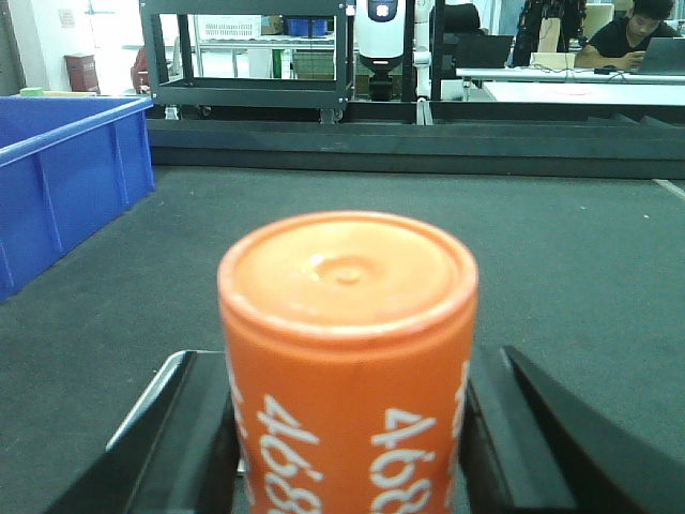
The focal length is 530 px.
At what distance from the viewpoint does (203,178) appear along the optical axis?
42.30 inches

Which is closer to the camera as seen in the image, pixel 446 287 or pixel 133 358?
pixel 446 287

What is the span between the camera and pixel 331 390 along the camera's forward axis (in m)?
0.075

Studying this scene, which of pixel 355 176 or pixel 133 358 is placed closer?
pixel 133 358

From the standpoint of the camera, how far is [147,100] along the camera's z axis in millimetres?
857

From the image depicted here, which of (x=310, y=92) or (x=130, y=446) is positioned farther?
(x=310, y=92)

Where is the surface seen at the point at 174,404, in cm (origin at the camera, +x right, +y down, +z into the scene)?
(-2.8, 2.7, 8.8)

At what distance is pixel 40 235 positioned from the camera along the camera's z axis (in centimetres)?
68.8

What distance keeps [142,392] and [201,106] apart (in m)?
1.550

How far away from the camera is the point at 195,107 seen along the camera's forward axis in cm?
186.4

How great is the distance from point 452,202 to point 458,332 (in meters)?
0.886

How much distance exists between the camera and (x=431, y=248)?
0.308 ft

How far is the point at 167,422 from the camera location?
8.4 centimetres

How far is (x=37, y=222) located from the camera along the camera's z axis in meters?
0.681

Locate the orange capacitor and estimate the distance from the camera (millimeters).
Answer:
(347, 363), 73 millimeters

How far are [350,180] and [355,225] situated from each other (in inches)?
37.87

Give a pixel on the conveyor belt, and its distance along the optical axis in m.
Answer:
[578, 268], 0.714 m

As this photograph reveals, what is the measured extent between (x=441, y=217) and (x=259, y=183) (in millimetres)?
376

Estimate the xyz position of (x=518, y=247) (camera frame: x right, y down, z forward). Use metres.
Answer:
(0.255, 0.014, 0.775)
